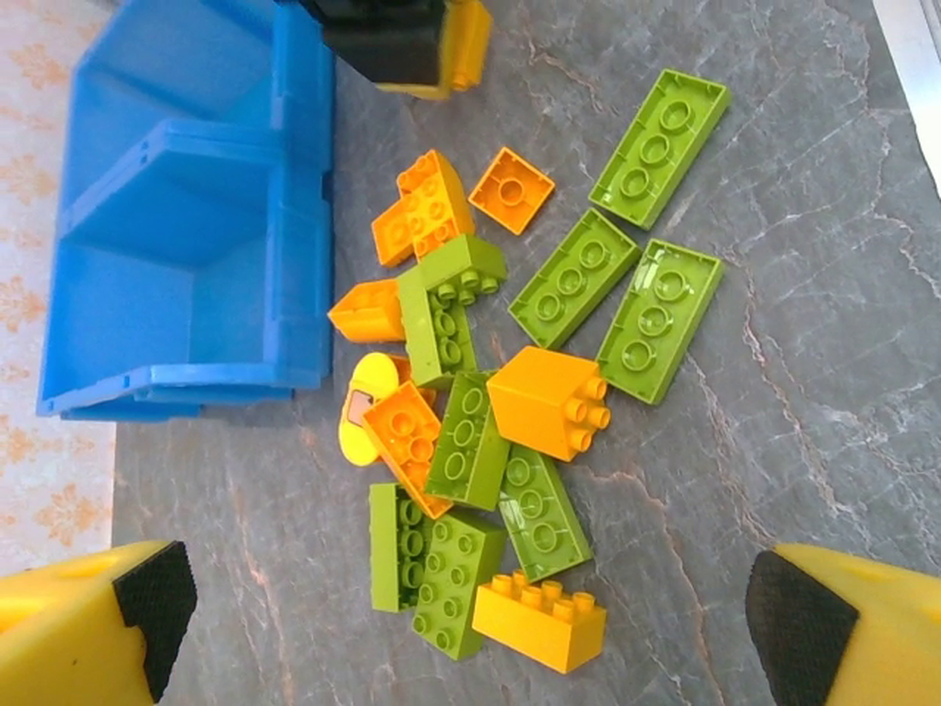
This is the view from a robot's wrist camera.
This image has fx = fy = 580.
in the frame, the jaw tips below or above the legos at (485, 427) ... Below
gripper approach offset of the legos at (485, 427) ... 0.154 metres
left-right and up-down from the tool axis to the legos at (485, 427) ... Right 0.007 metres, then down 0.073 metres
